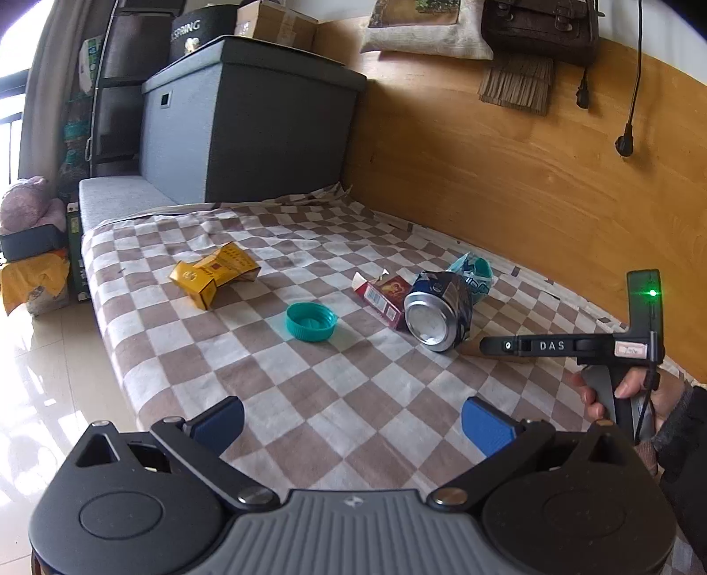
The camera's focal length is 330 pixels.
I want the one farther from the camera, the red pack or the crushed blue can. Answer: The red pack
Range to the teal cap? Roughly is fine. Answer: 13in
How far is the checkered cloth located at x=309, y=398 from the teal cap located at x=310, y=321? Roughly is fine. Answer: 4in
How wide must the gripper open to fit around the teal cap? Roughly is fine. Answer: 2in
what is distance of the wooden panel to the camera
Roughly is fine. Answer: 20in
Give the depth of the yellow carton relative to the camera. Roughly is fine. Answer: 13in
Which lies at the greater depth: the teal wrapper or the checkered cloth? Answer: The teal wrapper
